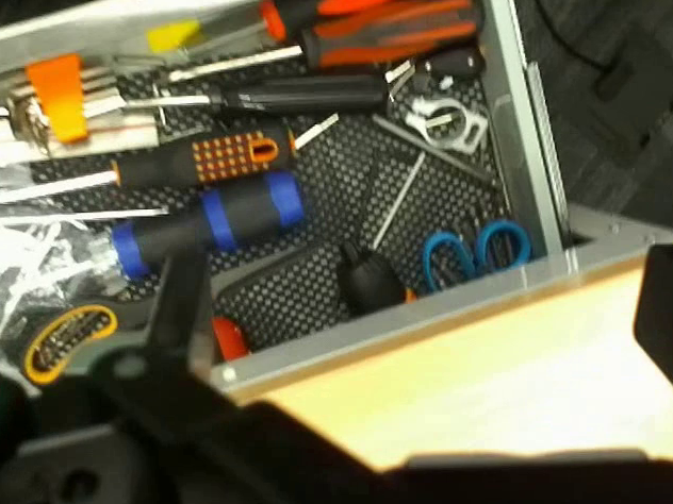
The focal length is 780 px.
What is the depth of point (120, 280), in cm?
48.1
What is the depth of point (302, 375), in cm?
42.6
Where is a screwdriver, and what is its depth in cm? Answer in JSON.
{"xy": [208, 158], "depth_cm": 48.4}
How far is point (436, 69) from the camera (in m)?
0.495
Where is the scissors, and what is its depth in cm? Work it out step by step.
Pixel: (501, 251)
Edge pixels: (422, 265), (527, 235)
Span in pixels = √((527 − 422)² + (265 − 235)²) = 109 px
Physical span ≈ 7.3 cm
Depth = focal length × physical span / span in pixels = 780 × 7.3 / 109 = 52.2 cm
